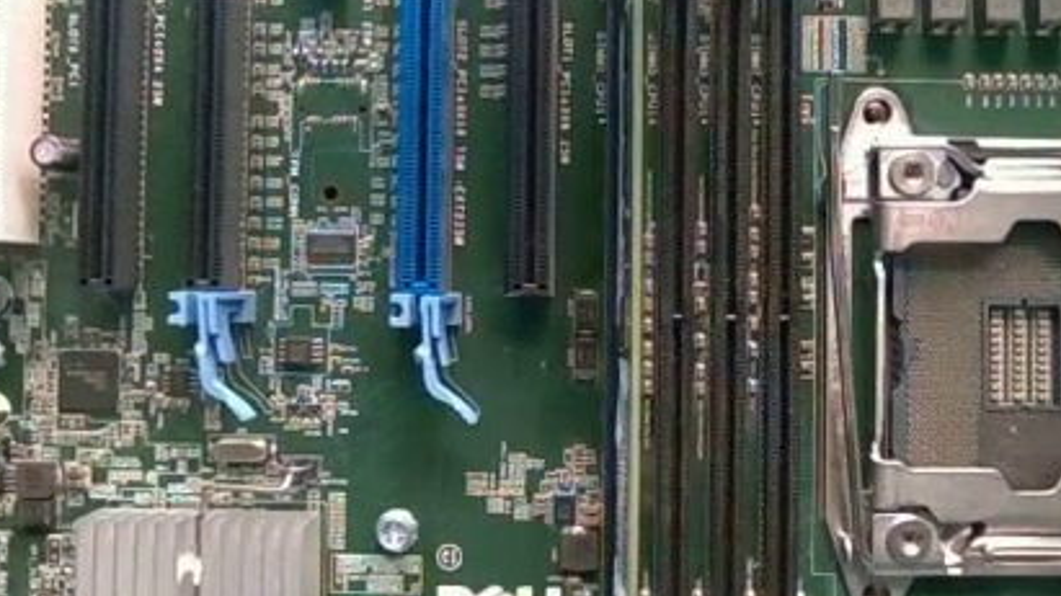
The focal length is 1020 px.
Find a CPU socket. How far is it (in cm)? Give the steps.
Location: (1018, 383)
Edge pixels: (1022, 575), (1026, 139)
Apparent span = sqrt((1026 - 1022)^2 + (575 - 139)^2) = 436 px
True span ≈ 8.4 cm
Depth = focal length * true span / apparent span = 1020 * 8.4 / 436 = 19.7 cm
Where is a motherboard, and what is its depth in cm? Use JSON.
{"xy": [530, 140], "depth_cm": 19.4}
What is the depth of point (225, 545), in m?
0.191
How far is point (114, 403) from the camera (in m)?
0.199
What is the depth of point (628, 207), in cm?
19.5
